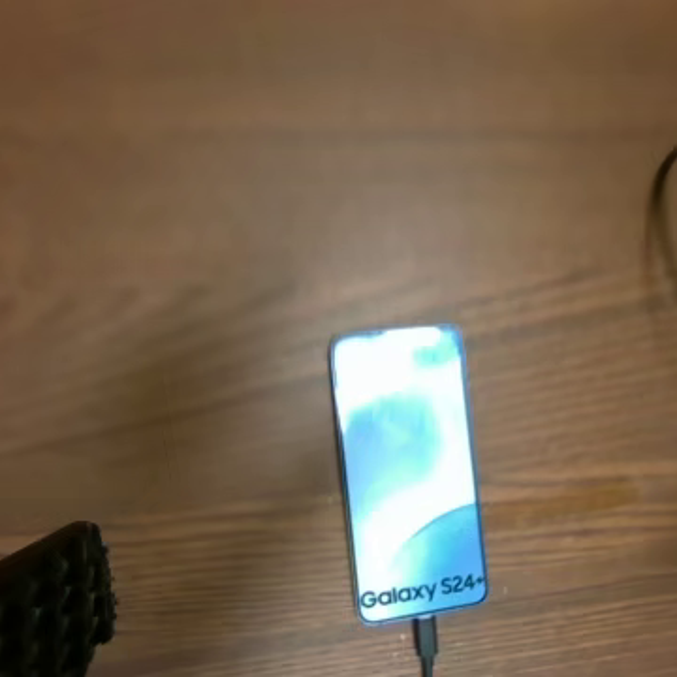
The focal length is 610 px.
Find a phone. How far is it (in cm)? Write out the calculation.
Position in the image: (399, 386)
Opposite edges: (394, 330), (423, 614)
Size in the image = sqrt((423 - 394)^2 + (614 - 330)^2) = 285 px
Physical size ≈ 16.0 cm
Depth = focal length * physical size / size in the image = 610 * 16.0 / 285 = 34.2 cm
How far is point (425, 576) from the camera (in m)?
0.342
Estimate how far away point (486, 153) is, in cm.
37.5
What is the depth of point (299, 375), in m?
0.344
